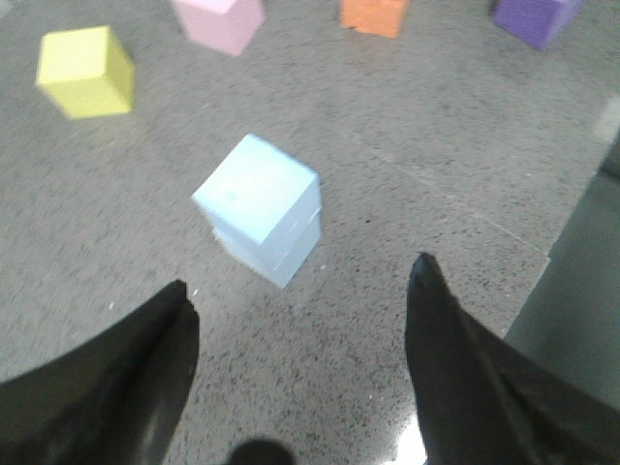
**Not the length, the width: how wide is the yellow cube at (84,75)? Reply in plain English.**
In reality, the yellow cube at (84,75) is 93 millimeters wide.

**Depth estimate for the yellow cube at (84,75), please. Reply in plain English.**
From the viewpoint of this photo, the yellow cube at (84,75) is 438 millimeters away.

